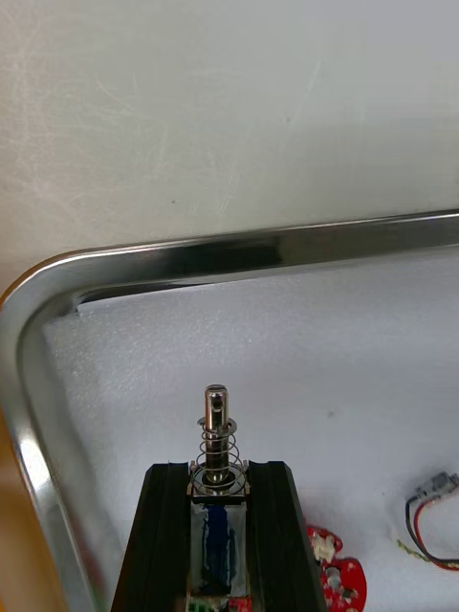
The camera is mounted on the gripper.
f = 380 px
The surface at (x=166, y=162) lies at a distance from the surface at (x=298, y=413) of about 11.5 cm.
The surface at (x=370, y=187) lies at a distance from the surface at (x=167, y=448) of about 13.4 cm.
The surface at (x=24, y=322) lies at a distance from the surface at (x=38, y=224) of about 3.9 cm.
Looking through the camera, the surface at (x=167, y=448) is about 16.2 cm away.
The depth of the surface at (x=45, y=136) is 12.5 cm.
